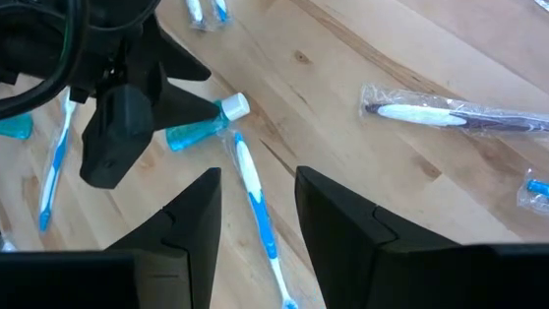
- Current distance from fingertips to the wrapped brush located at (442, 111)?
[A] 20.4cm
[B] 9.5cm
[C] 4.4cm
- A
